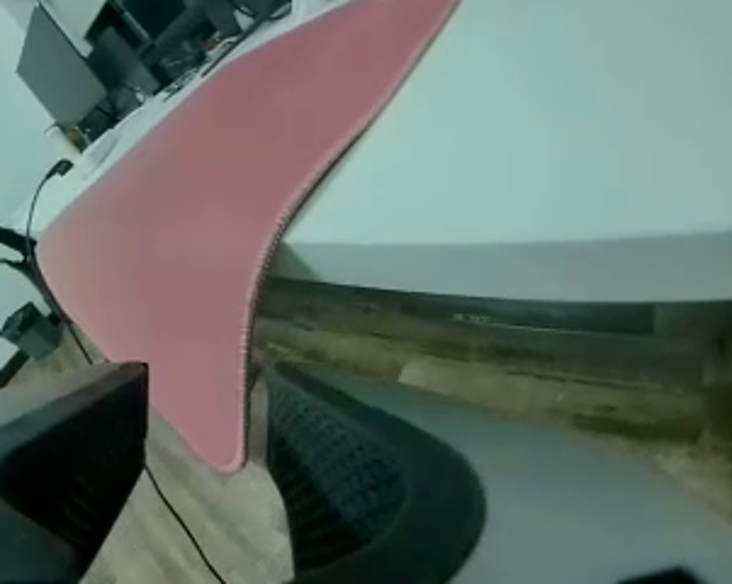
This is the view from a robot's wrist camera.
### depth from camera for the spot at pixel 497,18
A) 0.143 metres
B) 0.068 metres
A)

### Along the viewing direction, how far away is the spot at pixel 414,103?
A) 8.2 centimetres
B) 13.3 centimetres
B)

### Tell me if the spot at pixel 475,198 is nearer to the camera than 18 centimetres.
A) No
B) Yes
B)

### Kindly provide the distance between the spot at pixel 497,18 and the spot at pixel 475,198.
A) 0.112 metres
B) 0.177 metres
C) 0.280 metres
A)

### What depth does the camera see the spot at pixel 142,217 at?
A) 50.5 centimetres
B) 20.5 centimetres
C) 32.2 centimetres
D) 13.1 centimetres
B)

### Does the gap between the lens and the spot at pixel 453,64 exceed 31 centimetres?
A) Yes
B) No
B)

